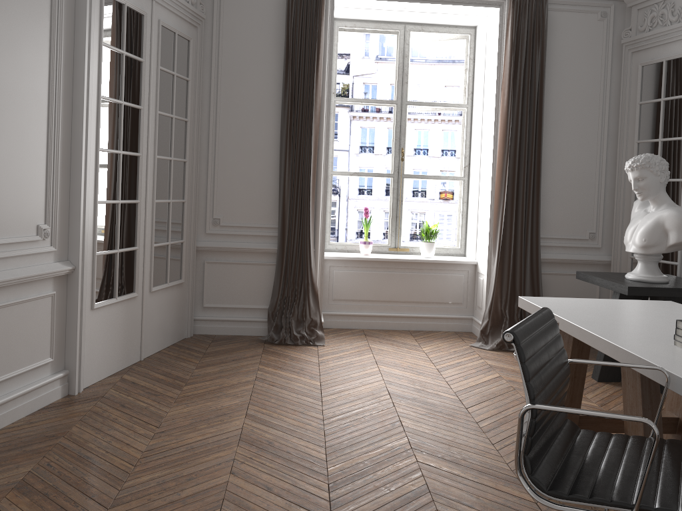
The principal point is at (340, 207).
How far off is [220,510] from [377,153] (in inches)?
269

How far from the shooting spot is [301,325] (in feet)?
16.6

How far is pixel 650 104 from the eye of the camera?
16.3 feet

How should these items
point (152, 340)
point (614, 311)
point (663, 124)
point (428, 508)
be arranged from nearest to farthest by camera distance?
1. point (428, 508)
2. point (614, 311)
3. point (152, 340)
4. point (663, 124)

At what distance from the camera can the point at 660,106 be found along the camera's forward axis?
192 inches

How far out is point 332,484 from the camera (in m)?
2.61

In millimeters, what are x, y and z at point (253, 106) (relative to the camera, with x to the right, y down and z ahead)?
(-768, -886, 5161)

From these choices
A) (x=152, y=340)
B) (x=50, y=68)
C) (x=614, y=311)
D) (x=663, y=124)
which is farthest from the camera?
(x=663, y=124)

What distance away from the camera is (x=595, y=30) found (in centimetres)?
533

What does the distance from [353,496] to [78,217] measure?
2.25m

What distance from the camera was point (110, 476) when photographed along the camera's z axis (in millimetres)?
2605

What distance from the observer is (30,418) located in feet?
10.5

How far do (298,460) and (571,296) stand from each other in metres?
3.46

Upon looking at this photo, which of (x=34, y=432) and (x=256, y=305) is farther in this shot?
(x=256, y=305)

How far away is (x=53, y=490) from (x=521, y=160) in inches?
167

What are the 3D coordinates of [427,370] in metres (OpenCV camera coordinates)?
(0.64, 1.21, 4.38)

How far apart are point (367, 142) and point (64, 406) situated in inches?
242

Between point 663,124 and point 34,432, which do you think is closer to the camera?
point 34,432

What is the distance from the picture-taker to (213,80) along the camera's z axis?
512 cm

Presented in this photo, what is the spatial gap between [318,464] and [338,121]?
6.43 metres

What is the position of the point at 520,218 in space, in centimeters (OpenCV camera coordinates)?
(158, 10, 517)

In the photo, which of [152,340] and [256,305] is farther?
[256,305]

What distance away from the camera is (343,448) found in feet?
9.82
